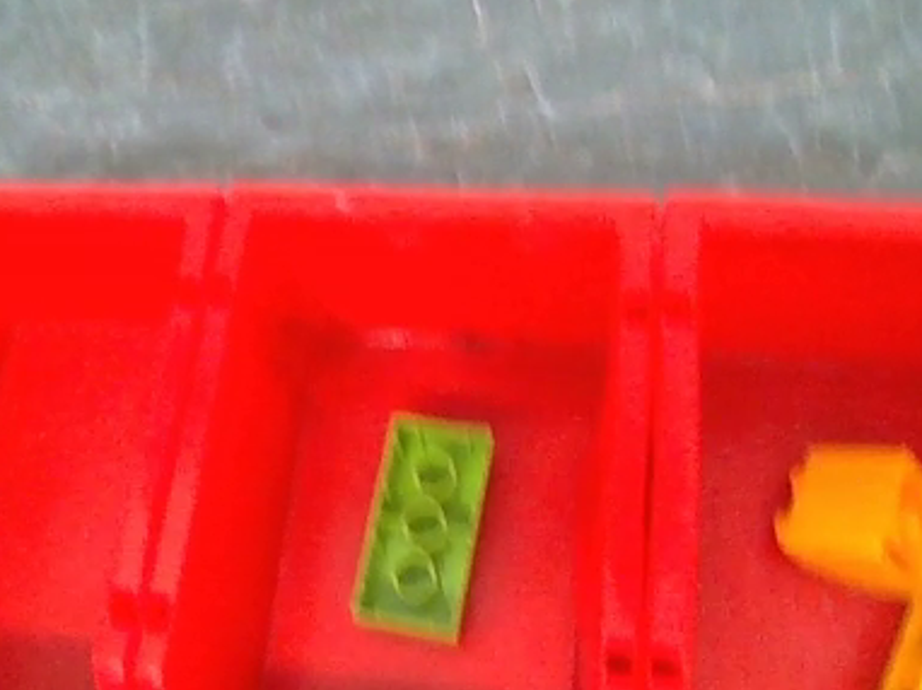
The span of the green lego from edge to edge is 3.3 centimetres.
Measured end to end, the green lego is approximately 6.6 centimetres.
